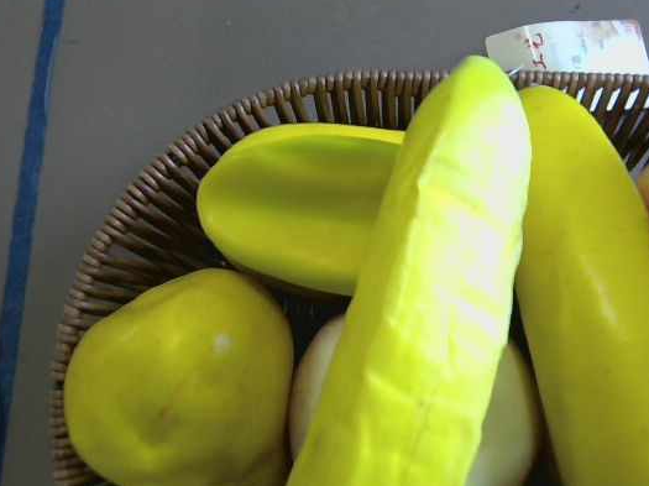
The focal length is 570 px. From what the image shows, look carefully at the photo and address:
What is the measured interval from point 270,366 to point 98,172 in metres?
0.140

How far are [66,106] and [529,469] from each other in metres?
0.242

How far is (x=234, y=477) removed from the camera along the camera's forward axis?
17.5 centimetres

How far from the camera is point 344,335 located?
0.116 m

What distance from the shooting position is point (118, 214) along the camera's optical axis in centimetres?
21.2

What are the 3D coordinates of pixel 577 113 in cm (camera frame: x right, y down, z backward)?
(8.0, -4.1, -18.0)

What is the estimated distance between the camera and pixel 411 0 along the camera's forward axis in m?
0.265

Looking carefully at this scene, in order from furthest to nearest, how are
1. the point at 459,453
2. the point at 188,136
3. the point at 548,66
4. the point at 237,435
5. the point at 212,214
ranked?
the point at 548,66 > the point at 188,136 > the point at 212,214 > the point at 237,435 > the point at 459,453

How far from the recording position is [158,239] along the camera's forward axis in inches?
8.74

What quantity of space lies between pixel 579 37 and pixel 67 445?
0.263 metres

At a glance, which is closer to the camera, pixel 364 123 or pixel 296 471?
pixel 296 471

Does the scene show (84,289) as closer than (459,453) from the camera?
No

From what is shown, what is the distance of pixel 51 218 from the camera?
0.257 meters

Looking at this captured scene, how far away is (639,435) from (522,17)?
0.194 m

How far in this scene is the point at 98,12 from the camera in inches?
10.67

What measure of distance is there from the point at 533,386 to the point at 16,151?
0.785ft

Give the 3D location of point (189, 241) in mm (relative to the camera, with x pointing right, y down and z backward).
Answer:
(-54, 0, -229)

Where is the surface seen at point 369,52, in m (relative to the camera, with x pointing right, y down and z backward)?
(0.020, -0.087, -0.262)

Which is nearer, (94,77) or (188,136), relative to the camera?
(188,136)

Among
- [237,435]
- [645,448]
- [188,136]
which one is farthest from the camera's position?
[188,136]

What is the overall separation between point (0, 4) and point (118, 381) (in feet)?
0.702

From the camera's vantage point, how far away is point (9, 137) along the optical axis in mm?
264

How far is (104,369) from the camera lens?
0.165 meters
